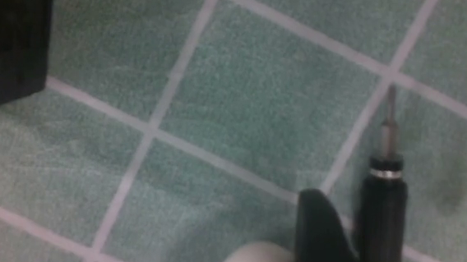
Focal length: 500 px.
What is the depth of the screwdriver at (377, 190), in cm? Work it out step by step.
Real span ≈ 1.2 cm
Edges: (361, 189), (407, 193)
Span in pixels = sqrt((407 - 361)^2 + (193 - 189)^2) = 46 px
Depth = focal length * real span / span in pixels = 500 * 1.2 / 46 = 13.0 cm
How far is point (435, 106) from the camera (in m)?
0.140
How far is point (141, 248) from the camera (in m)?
0.151
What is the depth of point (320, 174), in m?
0.145
